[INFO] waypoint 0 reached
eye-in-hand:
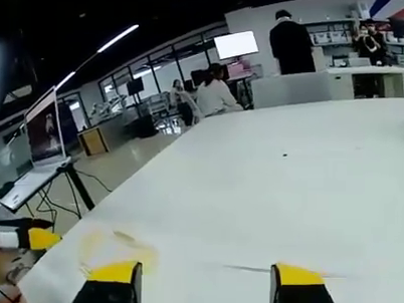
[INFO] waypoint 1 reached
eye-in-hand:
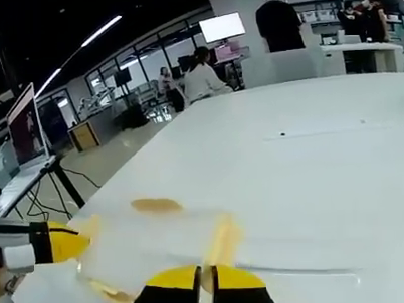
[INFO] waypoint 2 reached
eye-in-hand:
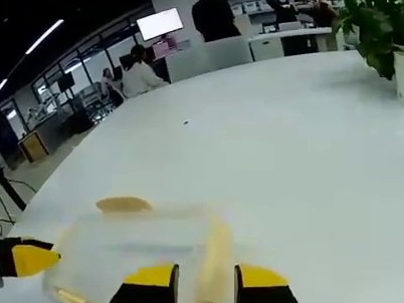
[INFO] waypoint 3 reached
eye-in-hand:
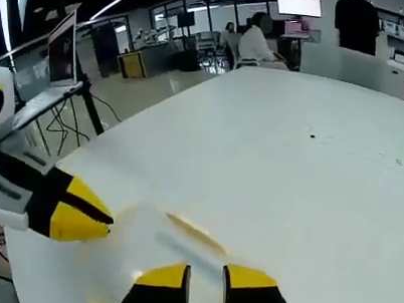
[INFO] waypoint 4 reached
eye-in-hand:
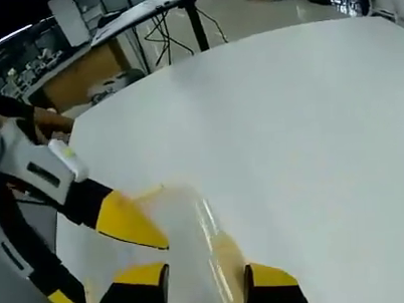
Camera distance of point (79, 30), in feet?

11.8

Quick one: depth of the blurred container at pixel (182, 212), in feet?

0.8

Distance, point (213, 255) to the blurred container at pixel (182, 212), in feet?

0.2

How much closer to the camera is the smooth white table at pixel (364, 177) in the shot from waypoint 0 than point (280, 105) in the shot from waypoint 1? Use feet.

1.1

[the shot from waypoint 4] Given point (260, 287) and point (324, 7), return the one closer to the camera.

point (260, 287)

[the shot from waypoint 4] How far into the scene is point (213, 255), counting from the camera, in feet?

0.6

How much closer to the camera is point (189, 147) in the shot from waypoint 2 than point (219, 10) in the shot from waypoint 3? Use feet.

13.2

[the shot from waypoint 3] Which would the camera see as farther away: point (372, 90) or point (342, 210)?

point (372, 90)

